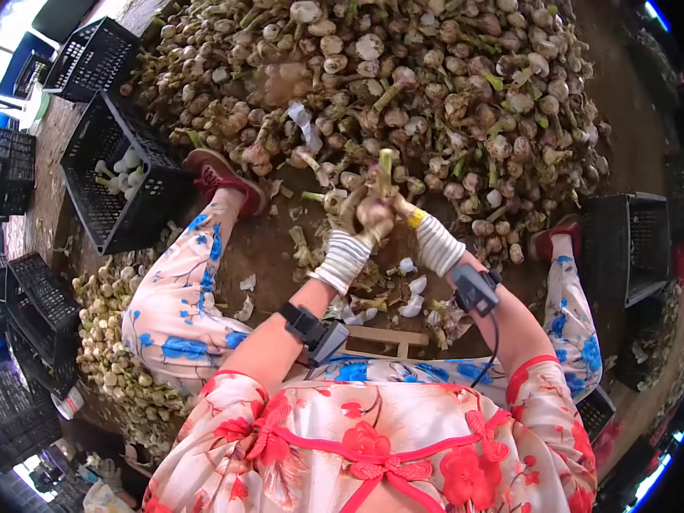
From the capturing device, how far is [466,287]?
303 millimetres

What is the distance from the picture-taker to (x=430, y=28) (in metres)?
0.367

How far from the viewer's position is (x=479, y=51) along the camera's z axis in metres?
0.367

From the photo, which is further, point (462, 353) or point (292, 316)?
point (462, 353)

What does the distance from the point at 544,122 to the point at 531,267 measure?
1.269 feet

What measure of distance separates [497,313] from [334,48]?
1.817ft

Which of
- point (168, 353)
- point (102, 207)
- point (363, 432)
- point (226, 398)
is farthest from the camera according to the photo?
point (102, 207)

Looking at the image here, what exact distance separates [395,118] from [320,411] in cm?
53.6

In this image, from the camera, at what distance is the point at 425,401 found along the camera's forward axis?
0.217 metres

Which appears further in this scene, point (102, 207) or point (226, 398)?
point (102, 207)

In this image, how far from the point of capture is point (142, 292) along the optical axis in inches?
12.38

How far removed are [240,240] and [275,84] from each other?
40.3cm

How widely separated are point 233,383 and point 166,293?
0.597 feet

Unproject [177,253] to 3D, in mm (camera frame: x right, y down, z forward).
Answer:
(-290, -4, 399)

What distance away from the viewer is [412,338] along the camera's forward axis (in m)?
0.610

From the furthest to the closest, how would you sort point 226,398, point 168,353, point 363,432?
point 168,353 > point 226,398 > point 363,432

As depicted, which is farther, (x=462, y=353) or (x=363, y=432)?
(x=462, y=353)

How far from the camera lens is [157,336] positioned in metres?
0.287

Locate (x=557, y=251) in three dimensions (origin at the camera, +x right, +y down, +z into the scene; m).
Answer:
(0.511, -0.004, 0.466)

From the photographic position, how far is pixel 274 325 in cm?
31.6

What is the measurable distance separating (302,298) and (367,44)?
1.587ft

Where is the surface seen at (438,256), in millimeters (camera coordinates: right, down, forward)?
(135, 1, 351)

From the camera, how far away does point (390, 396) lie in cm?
22.6
